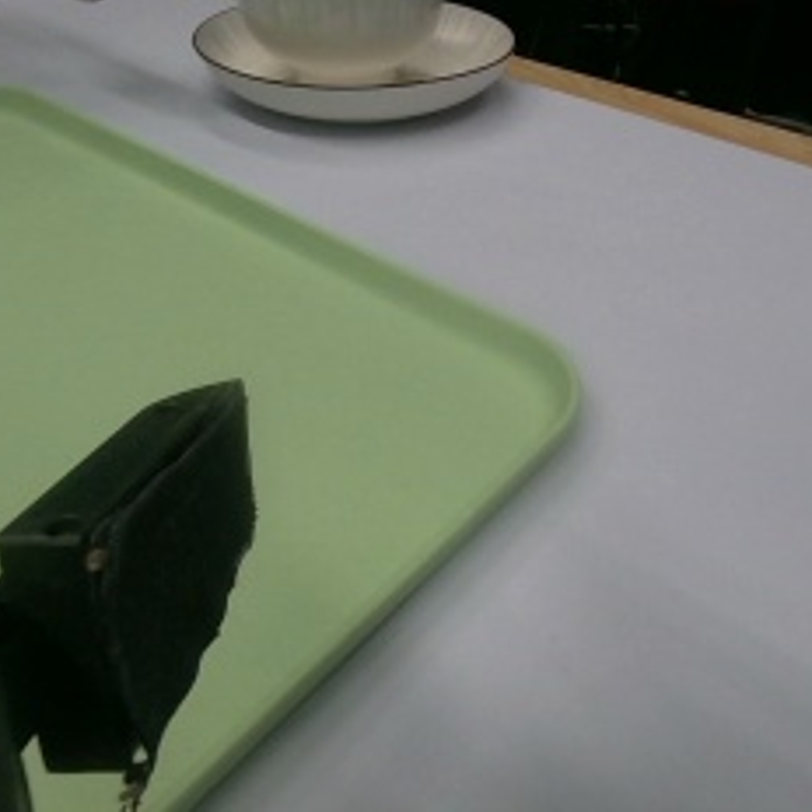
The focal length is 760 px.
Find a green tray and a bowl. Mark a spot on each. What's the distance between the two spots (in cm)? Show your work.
Green tray: at (1, 278), depth ≈ 28.1 cm
Bowl: at (341, 22), depth ≈ 37.1 cm
Gap across the image ≈ 17.7 cm
Depth gap = 37.1 − 28.1 = 9.0 cm
Total distance = √(gap across the image² + depth gap²) = √(17.7² + 9.0²) = 19.9 cm
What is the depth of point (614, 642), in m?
0.180
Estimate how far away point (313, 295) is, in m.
0.278
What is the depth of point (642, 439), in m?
0.233
